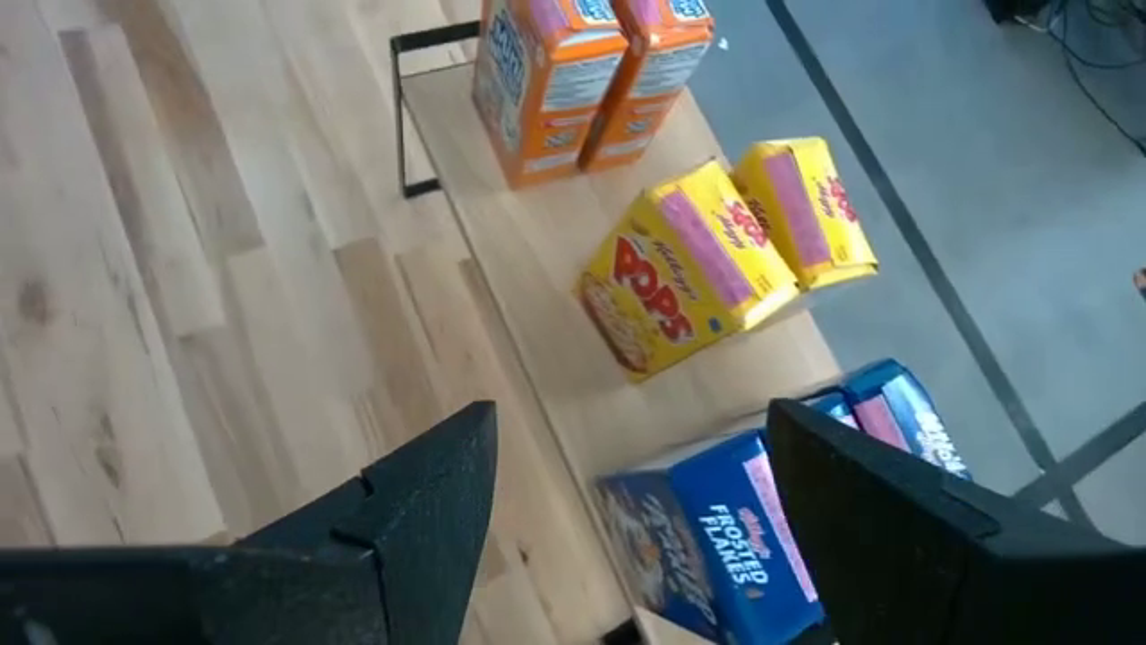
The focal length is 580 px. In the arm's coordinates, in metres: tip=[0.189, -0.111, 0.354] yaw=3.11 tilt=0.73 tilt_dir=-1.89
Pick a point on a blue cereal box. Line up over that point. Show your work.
Blue cereal box: at (709, 558)
Where the gripper would land: (483, 499)
Offset right in the picture ≈ 0.063 m
Offset up in the picture ≈ -0.029 m
Picture right, in the arm's axes = (cos(yaw), sin(yaw)) = (cos(3.11), sin(3.11)) = (-1.000, 0.032)
Picture up, in the arm's axes = (-sin(yaw), cos(yaw)) = (-0.032, -1.000)
Move = offset right · picture right + offset up · picture up = 0.063 · (-1.000, 0.032) + (-0.029) · (-0.032, -1.000) = (-0.062, 0.031) m
Goal = tip + move = (0.189, -0.111) + (-0.062, 0.031) = (0.127, -0.080) m
Length of the move = √((-0.062)² + 0.031²) = 0.069 m
Already lined up (within 0.02 m)? 0.069 ≥ 0.02, so no
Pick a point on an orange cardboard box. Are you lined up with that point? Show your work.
Orange cardboard box: at (550, 51)
Where the gripper would land: (483, 499)
Offset right in the picture ≈ -0.003 m
Offset up in the picture ≈ 0.180 m
Picture right, in the arm's axes = (cos(yaw), sin(yaw)) = (cos(3.11), sin(3.11)) = (-1.000, 0.032)
Picture up, in the arm's axes = (-sin(yaw), cos(yaw)) = (-0.032, -1.000)
Move = offset right · picture right + offset up · picture up = -0.003 · (-1.000, 0.032) + 0.180 · (-0.032, -1.000) = (-0.003, -0.180) m
Goal = tip + move = (0.189, -0.111) + (-0.003, -0.180) = (0.186, -0.291) m
Length of the move = √((-0.003)² + (-0.180)²) = 0.180 m
Lined up (within 0.02 m)? 0.180 ≥ 0.02, so no
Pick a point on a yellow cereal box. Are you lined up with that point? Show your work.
Yellow cereal box: at (686, 280)
Where the gripper would land: (483, 499)
Offset right in the picture ≈ 0.064 m
Offset up in the picture ≈ 0.084 m
Picture right, in the arm's axes = (cos(yaw), sin(yaw)) = (cos(3.11), sin(3.11)) = (-1.000, 0.032)
Picture up, in the arm's axes = (-sin(yaw), cos(yaw)) = (-0.032, -1.000)
Move = offset right · picture right + offset up · picture up = 0.064 · (-1.000, 0.032) + 0.084 · (-0.032, -1.000) = (-0.067, -0.082) m
Goal = tip + move = (0.189, -0.111) + (-0.067, -0.082) = (0.122, -0.193) m
Length of the move = √((-0.067)² + (-0.082)²) = 0.106 m
Lined up (within 0.02 m)? 0.106 ≥ 0.02, so no
